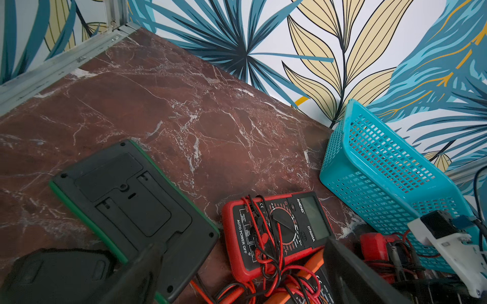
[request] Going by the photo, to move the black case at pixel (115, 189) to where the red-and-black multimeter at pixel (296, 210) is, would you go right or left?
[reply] right
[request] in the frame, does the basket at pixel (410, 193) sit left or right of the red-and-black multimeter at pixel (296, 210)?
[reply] right
